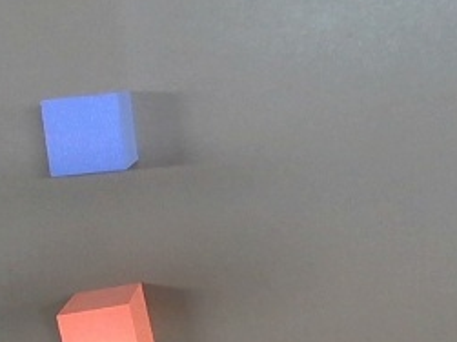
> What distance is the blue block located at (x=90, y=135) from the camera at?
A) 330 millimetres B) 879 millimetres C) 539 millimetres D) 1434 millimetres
C)
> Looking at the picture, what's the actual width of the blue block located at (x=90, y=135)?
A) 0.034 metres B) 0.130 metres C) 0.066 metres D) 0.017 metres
C)
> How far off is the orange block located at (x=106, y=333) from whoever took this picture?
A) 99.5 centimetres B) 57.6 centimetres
B)
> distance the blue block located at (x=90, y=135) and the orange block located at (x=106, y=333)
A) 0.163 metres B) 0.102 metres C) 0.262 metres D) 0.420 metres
A)
